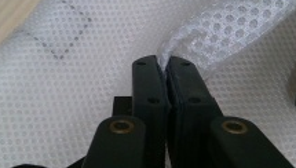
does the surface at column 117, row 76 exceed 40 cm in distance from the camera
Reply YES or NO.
NO
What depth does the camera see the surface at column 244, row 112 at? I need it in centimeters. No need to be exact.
18 cm
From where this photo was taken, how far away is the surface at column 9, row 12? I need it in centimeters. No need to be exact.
20 cm
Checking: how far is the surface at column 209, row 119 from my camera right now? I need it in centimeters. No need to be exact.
8 cm
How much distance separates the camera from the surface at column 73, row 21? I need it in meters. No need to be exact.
0.19 m
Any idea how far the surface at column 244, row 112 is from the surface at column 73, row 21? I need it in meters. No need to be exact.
0.12 m
